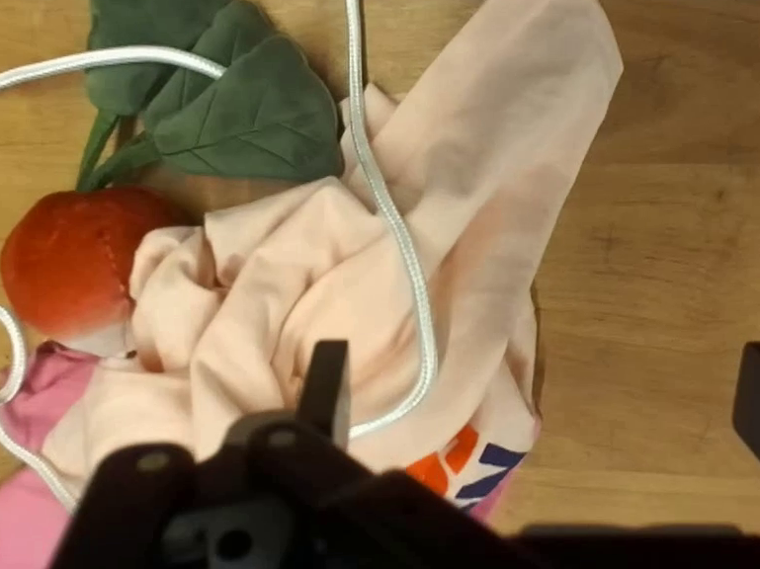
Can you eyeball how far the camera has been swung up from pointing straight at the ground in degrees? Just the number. 16
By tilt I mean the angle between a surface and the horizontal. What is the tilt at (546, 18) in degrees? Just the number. 17
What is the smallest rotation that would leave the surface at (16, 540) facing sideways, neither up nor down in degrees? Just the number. 83
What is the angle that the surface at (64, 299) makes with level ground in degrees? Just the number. 14
